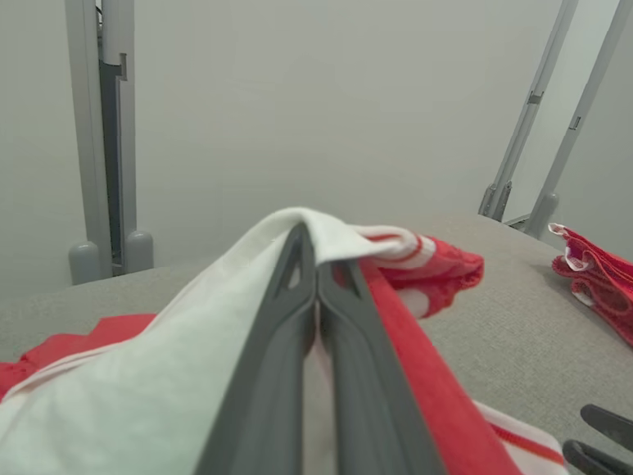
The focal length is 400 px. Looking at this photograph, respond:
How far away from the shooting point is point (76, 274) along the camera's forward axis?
1.928 feet

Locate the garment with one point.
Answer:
(115,404)

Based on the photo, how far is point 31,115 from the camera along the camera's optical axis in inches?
18.30

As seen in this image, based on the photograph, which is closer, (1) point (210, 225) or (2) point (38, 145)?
(2) point (38, 145)

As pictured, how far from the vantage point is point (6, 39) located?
0.416m

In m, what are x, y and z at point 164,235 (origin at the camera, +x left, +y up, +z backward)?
(0.245, 0.004, -0.655)

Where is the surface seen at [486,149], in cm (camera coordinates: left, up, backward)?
(-44.8, 23.2, -103.4)

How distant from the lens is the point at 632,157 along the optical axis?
0.841 m

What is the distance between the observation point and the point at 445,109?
86.4 cm

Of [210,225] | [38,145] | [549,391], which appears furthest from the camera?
[210,225]

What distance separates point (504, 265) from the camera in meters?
0.442

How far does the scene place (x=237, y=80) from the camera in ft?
1.917

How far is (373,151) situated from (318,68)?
22.6 cm

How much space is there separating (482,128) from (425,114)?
0.230 meters

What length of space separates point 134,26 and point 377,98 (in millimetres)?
431

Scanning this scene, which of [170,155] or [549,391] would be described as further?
[170,155]

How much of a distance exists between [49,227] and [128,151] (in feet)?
0.474

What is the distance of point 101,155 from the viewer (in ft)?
1.758
